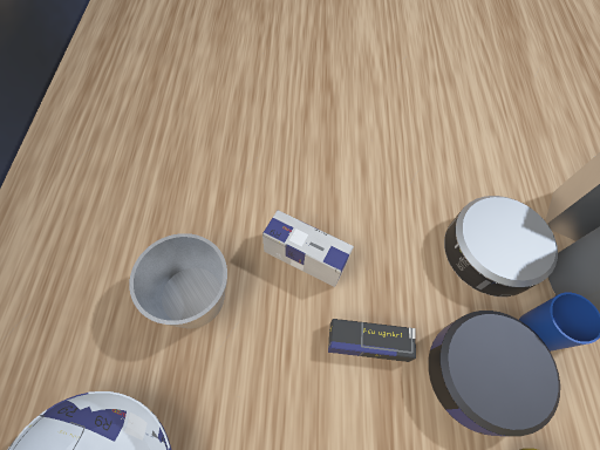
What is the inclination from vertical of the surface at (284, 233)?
~90°.
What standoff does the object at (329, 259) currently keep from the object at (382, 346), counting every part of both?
~0.03 meters.
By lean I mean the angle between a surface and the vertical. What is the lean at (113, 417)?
~49°.
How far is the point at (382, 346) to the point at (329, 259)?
~0.08 meters.
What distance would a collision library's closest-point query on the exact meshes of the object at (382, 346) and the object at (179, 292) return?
~0.09 meters.
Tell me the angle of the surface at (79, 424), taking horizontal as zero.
~42°.
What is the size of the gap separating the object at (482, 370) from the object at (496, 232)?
~0.02 meters.
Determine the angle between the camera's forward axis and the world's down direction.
~28°.
